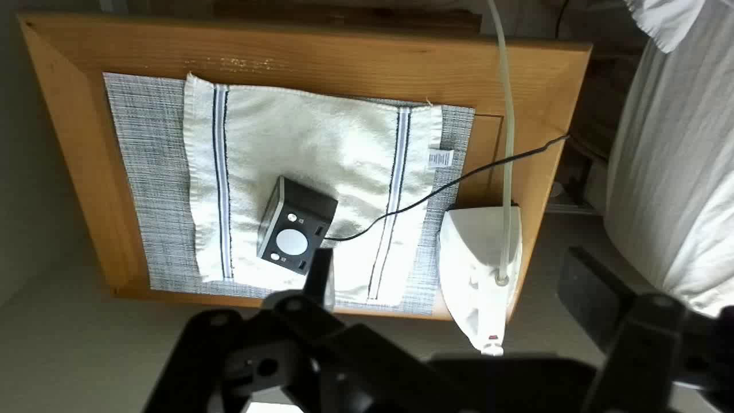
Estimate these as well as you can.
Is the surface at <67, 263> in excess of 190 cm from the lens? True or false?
false
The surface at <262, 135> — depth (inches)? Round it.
21 in.
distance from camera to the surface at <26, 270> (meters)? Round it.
The depth is 0.80 m.
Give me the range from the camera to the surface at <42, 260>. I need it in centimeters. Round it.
Somewhere near 84 cm.
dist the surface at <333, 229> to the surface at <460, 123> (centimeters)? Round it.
About 22 cm.
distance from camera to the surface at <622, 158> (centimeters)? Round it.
I'd estimate 82 cm.
